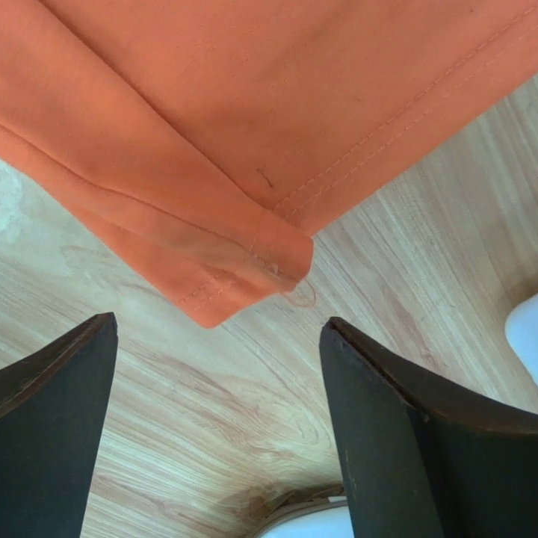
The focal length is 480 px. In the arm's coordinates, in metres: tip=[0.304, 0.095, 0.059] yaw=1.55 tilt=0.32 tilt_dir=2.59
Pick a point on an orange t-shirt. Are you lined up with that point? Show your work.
Orange t-shirt: at (209, 120)
Where the gripper would land: (200, 259)
Offset right in the picture ≈ 0.006 m
Offset up in the picture ≈ 0.049 m
Picture right, in the arm's axes = (cos(yaw), sin(yaw)) = (cos(1.55), sin(1.55)) = (0.021, 1.000)
Picture up, in the arm's axes = (-sin(yaw), cos(yaw)) = (-1.000, 0.021)
Move = offset right × picture right + offset up × picture up = 0.006 × (0.021, 1.000) + 0.049 × (-1.000, 0.021) = (-0.049, 0.007) m
Goal = tip + move = (0.304, 0.095) + (-0.049, 0.007) = (0.255, 0.102) m
Distance to move = √((-0.049)² + 0.007²) = 0.049 m
Lined up (within 0.02 m)? 0.049 ≥ 0.02, so no
